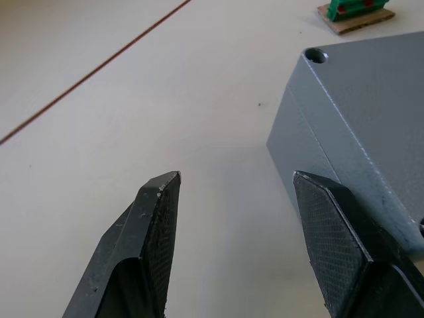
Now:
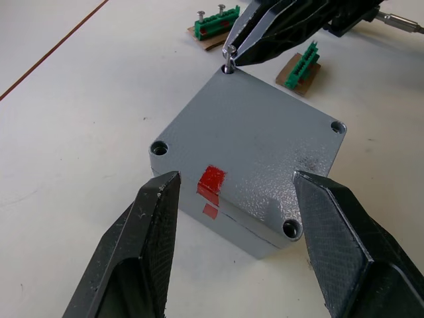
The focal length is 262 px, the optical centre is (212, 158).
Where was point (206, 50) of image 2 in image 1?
[340, 33]
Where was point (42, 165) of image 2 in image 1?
[137, 141]
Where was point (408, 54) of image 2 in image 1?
out of view
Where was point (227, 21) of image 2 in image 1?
[371, 1]
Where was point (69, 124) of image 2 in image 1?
[172, 98]
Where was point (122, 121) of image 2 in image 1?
[233, 104]
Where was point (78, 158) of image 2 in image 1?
[178, 139]
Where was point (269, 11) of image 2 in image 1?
out of view
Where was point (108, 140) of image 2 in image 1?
[215, 123]
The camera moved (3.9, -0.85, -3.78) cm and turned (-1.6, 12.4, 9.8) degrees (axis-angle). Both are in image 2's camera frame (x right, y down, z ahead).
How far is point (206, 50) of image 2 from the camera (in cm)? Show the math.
In image 1: (340, 33)
Lens distortion: small
With the camera's turn undone = (340, 33) rotated by (1.6, -12.4, -9.8) degrees = (255, 19)
Parallax in x = 255 - 206 = 49 px
Pixels from centre = 255 - 212 = 43 px
Depth = (focal length * move right - pixels from centre * move ahead) / parallax = (262 * 3.9 - 43 * (-3.78)) / 49 = (1021.8 - (-162.54)) / 49 = 1184.34 / 49 = 24.2 cm
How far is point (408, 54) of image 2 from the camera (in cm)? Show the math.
In image 1: out of view, so can't triangulate
Depth: about 25.7 cm
